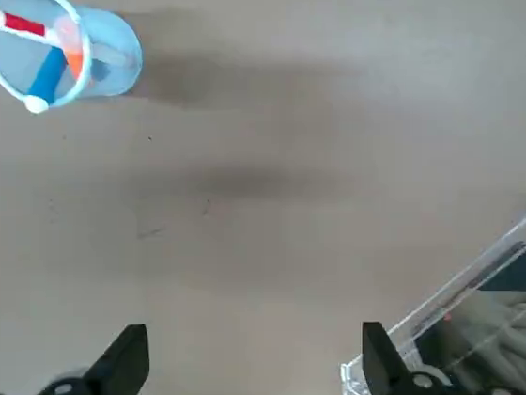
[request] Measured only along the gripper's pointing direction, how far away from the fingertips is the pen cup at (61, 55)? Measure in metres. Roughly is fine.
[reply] Counting only the direction the gripper points, the pen cup at (61, 55) is ahead of the jaw tips by 0.18 metres.
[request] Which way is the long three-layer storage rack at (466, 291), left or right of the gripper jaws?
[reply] The long three-layer storage rack at (466, 291) lies to the gripper's right.
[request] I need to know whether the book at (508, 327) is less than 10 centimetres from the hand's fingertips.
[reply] no
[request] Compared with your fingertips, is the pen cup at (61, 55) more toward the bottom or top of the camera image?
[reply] The pen cup at (61, 55) is nearer the top of the camera image than the fingertips.
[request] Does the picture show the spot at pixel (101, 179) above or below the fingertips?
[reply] The spot at pixel (101, 179) appears above the fingertips in the picture.
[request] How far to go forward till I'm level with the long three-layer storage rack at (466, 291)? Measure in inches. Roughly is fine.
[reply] In the gripper's forward direction, the gap from the tips to the long three-layer storage rack at (466, 291) measures 9 inches.
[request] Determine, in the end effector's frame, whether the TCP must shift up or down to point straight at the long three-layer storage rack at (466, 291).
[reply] In the gripper's frame, the vertical direction toward the long three-layer storage rack at (466, 291) is down.
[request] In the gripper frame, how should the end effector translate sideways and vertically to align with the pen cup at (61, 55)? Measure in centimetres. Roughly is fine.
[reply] The in-plane displacement from the gripper axis to the pen cup at (61, 55) amounts to 18 centimetres to the left and 16 centimetres up.
